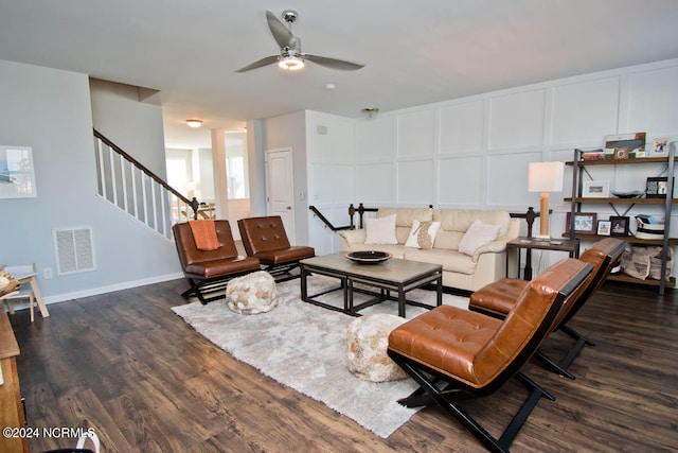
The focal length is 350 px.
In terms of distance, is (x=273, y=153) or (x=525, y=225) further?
(x=273, y=153)

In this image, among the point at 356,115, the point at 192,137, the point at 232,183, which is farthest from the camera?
the point at 232,183

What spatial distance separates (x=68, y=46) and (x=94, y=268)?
2503mm

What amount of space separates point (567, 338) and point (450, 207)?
3108 mm

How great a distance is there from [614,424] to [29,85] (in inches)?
229

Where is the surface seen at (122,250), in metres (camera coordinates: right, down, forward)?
(-2.82, 0.32, 4.58)

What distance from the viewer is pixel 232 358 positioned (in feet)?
8.71

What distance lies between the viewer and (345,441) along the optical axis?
1.75 m

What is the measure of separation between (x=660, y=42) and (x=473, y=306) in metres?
3.35

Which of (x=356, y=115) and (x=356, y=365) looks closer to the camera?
(x=356, y=365)

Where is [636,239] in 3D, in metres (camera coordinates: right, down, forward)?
(3.39, 0.15, 4.02)

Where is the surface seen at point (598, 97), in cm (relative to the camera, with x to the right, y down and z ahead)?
(321, -160, 436)

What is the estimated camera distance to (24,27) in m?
2.90

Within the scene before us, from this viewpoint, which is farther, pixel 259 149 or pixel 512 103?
pixel 259 149

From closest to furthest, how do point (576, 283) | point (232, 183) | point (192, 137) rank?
point (576, 283)
point (192, 137)
point (232, 183)

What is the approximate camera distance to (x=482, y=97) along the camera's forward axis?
5.21 metres

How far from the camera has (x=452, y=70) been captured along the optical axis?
163 inches

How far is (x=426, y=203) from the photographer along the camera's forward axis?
6.00 metres

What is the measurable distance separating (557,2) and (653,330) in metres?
2.78

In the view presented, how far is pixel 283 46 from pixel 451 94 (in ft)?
11.0

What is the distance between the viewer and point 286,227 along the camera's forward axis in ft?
21.9

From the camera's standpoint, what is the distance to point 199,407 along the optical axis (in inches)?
81.0

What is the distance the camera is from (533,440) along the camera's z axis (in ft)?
5.69
